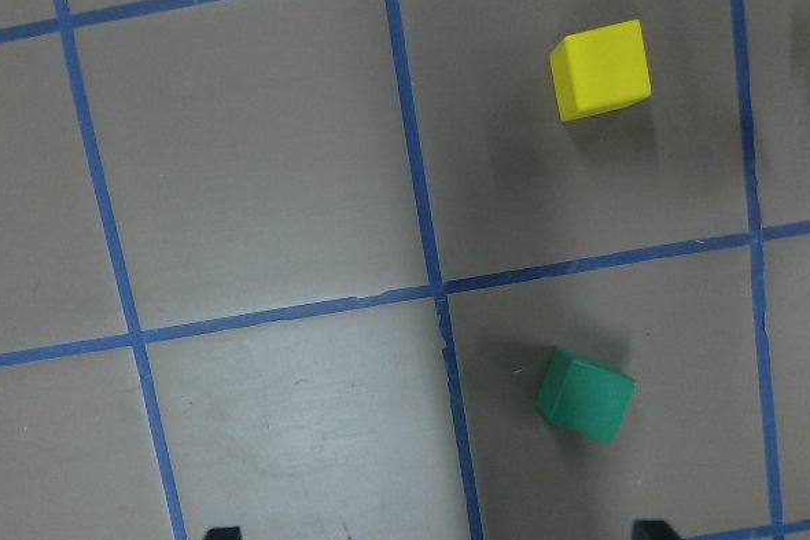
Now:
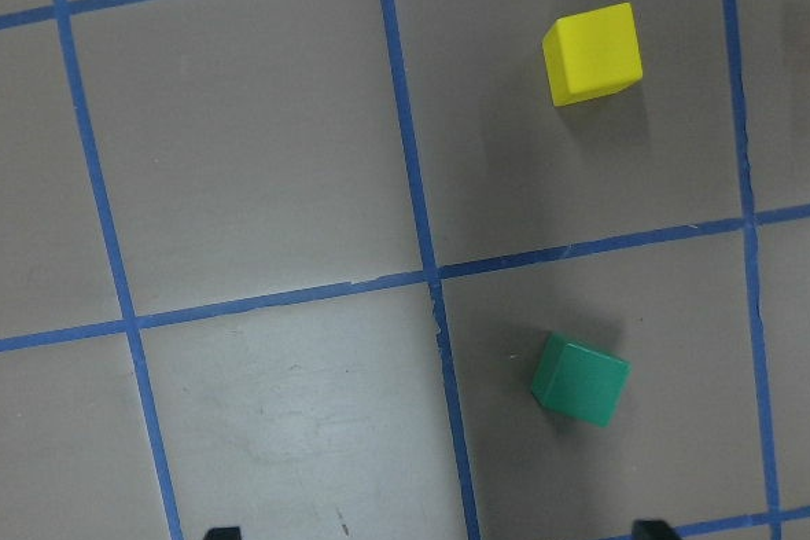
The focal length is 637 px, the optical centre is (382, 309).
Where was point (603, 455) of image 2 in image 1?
[608, 469]
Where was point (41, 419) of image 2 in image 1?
[47, 432]
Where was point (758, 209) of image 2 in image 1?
[765, 225]
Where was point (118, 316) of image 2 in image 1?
[124, 330]
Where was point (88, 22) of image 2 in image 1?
[92, 35]
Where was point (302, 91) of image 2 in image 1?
[308, 105]
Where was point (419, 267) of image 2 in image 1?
[425, 282]
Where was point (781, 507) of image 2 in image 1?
[785, 520]
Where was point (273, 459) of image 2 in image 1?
[279, 472]
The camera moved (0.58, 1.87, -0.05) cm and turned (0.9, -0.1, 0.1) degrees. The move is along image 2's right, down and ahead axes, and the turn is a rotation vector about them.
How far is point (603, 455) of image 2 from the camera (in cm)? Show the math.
Match in image 1: (608, 469)
Lens distortion: small
Corrected for the turn = (608, 469) rotated by (-0.9, 0.1, -0.1) degrees = (610, 479)
Parallax in y = 479 - 455 = 24 px
Pixels from centre = 479 - 309 = 170 px
Depth = (focal length × move down - pixels from centre × move ahead) / parallax = (637 × 1.87 - 170 × (-0.05)) / 24 = (1191.19 - (-8.5)) / 24 = 1199.69 / 24 = 50.0 cm
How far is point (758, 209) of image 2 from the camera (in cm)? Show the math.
Match in image 1: (765, 225)
Lens distortion: small
Corrected for the turn = (765, 225) rotated by (-0.9, 0.1, -0.1) degrees = (766, 234)
Parallax in y = 234 - 209 = 25 px
Pixels from centre = 234 - 309 = -75 px
Depth = (focal length × move down - pixels from centre × move ahead) / parallax = (637 × 1.87 - (-75) × (-0.05)) / 25 = (1191.19 - 3.75) / 25 = 1187.44 / 25 = 47.5 cm
